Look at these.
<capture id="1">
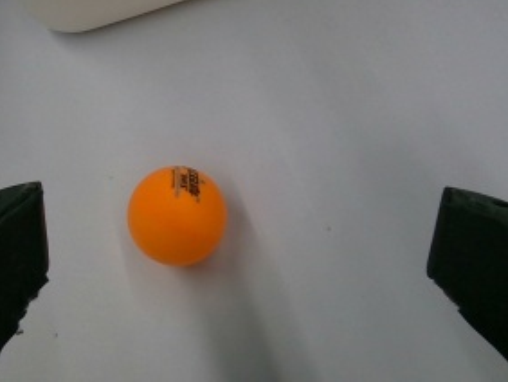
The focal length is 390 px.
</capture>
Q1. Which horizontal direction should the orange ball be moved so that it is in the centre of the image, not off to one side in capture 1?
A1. Right.

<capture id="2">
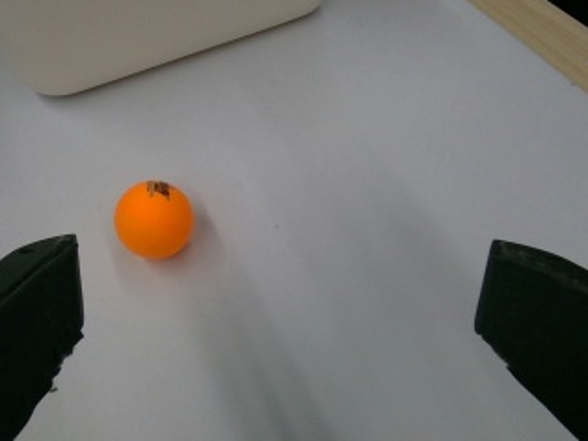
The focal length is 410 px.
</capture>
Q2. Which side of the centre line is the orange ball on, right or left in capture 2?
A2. Left.

